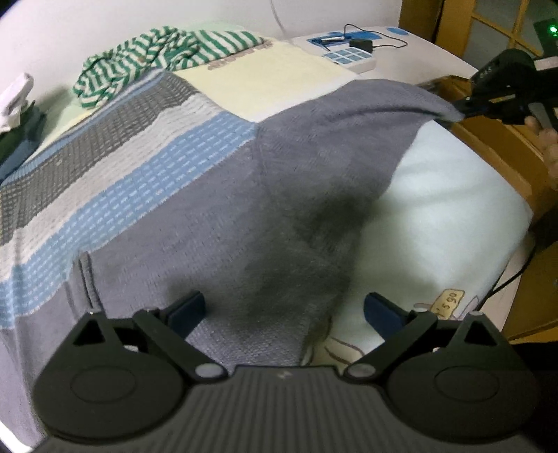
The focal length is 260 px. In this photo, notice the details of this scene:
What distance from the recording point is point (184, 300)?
0.117 metres

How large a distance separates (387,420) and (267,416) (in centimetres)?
2.5

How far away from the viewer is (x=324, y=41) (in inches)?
26.20

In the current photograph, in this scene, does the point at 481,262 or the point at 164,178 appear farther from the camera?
the point at 164,178

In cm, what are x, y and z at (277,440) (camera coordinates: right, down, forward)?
(-0.2, 3.9, 3.7)

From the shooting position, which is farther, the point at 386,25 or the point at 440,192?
the point at 386,25

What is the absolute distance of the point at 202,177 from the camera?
0.670 ft

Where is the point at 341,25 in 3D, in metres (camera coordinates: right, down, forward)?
(0.212, -0.798, 0.758)

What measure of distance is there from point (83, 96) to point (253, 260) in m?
0.472

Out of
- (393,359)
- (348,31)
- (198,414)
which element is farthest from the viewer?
(348,31)

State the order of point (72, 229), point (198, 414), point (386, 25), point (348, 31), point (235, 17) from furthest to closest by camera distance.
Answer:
point (386, 25) → point (348, 31) → point (235, 17) → point (72, 229) → point (198, 414)

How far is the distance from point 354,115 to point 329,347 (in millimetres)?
211

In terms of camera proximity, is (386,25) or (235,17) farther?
(386,25)

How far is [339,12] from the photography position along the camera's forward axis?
27.64 inches

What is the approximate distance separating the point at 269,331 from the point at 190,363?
8.2cm

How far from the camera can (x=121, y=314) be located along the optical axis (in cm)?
15.0

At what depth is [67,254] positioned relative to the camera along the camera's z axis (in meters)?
0.175

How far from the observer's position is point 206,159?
0.703ft

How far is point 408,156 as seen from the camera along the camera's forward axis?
0.218 m

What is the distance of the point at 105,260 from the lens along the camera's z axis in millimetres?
171

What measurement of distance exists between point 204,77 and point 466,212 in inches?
14.54

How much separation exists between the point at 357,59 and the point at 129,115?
53.7cm

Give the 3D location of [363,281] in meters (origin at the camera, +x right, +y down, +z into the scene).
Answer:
(0.049, 0.032, 0.161)
